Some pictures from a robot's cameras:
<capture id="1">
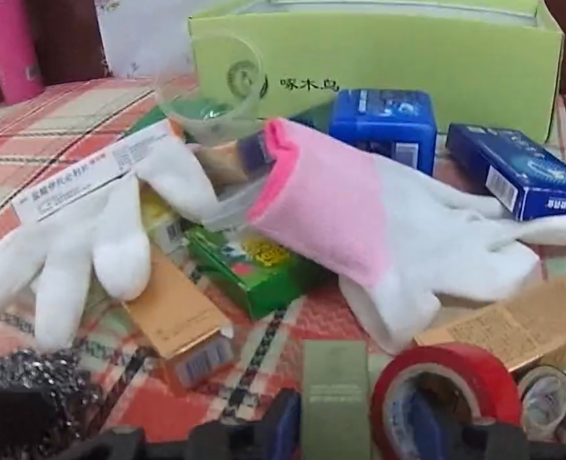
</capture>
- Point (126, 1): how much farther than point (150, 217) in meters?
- approx. 0.292 m
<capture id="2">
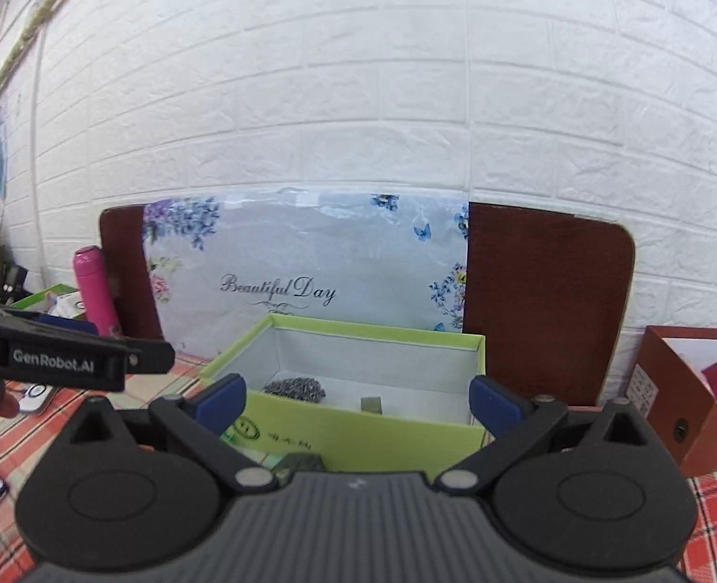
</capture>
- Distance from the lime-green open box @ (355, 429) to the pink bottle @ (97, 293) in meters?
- approx. 0.528 m
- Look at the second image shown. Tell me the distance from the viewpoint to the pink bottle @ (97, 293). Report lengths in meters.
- approx. 0.499 m
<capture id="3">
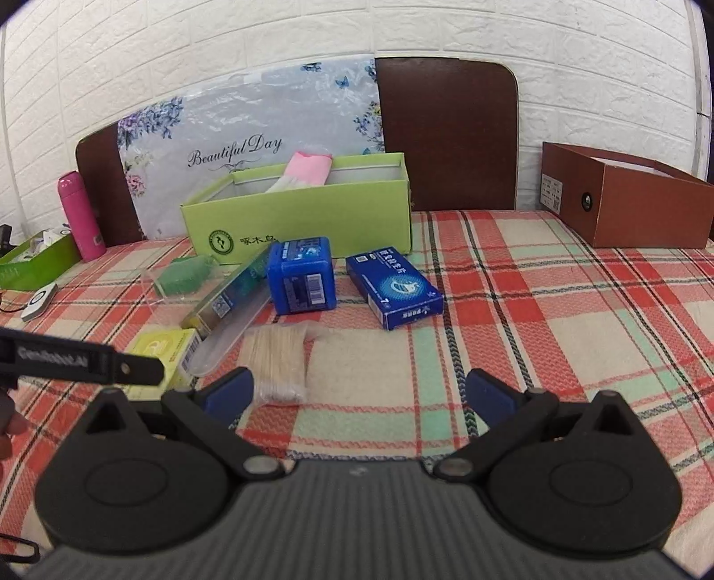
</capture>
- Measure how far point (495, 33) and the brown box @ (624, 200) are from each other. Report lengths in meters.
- approx. 0.311 m
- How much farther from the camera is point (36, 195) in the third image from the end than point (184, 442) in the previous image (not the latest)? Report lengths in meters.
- 0.195 m
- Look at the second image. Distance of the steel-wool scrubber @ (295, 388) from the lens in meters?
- approx. 0.403 m
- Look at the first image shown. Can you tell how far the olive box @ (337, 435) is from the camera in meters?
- approx. 0.126 m
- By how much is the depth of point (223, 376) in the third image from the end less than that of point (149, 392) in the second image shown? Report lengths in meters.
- 0.231 m
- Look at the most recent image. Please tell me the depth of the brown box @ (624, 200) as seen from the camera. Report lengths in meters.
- approx. 0.299 m
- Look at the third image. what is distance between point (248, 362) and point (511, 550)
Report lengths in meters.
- approx. 0.235 m
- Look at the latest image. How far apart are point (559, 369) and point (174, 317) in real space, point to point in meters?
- approx. 0.362 m
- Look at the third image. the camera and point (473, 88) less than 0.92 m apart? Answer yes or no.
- yes
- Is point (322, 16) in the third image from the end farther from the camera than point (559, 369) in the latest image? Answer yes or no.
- yes
